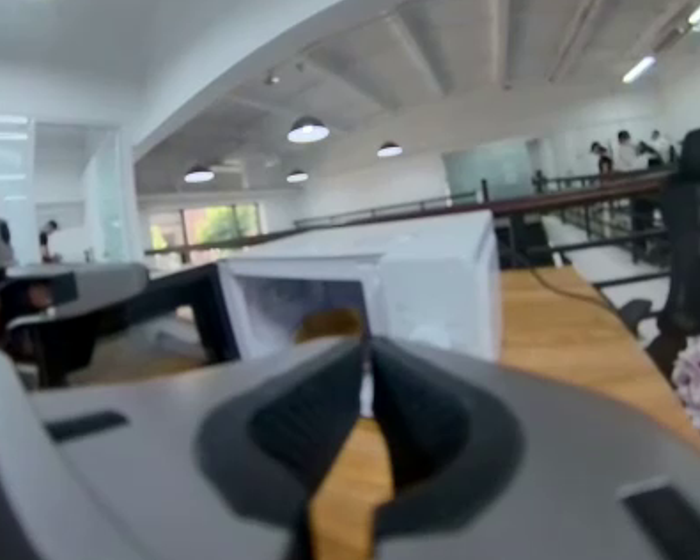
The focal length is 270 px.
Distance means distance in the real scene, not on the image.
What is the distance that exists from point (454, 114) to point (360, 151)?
7.200 ft

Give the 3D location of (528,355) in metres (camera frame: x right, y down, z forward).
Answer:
(0.314, 0.150, 0.432)

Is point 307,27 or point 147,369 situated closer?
point 147,369

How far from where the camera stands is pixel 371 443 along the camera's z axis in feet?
1.163

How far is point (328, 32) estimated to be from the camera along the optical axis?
3.697 ft

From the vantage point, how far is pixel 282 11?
1.049m

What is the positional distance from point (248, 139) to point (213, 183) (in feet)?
4.274

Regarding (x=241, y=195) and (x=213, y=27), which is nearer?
(x=213, y=27)

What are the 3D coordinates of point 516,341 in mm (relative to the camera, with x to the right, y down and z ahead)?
(323, 135, 485)

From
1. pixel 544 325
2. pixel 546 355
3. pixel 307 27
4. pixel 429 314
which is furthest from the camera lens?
pixel 307 27

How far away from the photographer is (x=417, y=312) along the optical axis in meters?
0.245

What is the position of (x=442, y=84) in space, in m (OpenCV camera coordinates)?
(1.853, -3.826, 4.166)

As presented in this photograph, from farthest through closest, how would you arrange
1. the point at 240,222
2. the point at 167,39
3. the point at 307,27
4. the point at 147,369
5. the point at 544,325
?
the point at 240,222 → the point at 167,39 → the point at 307,27 → the point at 544,325 → the point at 147,369

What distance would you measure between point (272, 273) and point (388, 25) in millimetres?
4210

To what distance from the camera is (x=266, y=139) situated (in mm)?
5399

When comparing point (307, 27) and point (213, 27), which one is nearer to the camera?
point (307, 27)

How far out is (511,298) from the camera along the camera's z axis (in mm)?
663

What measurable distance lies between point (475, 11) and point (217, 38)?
3.543m

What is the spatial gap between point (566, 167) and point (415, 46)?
361.1cm

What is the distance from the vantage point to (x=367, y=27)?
2648 millimetres

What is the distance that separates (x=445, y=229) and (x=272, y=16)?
1795 millimetres

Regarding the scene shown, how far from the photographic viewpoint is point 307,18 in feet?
3.261

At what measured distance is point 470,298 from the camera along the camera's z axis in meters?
0.216
